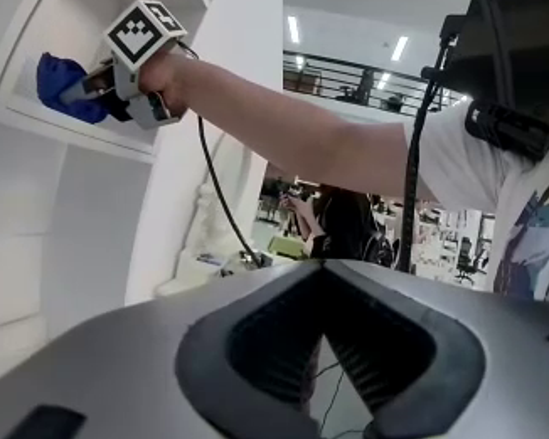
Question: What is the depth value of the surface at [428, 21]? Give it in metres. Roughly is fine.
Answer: About 3.18 m.

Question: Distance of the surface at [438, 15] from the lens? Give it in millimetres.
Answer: About 2992 mm.

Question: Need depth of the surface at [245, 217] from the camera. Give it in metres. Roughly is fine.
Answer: About 1.94 m.

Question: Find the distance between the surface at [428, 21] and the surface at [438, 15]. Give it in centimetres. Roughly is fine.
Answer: About 23 cm.

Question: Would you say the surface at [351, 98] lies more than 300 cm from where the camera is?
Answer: Yes.

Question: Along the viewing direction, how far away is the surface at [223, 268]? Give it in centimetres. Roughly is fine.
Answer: About 120 cm.

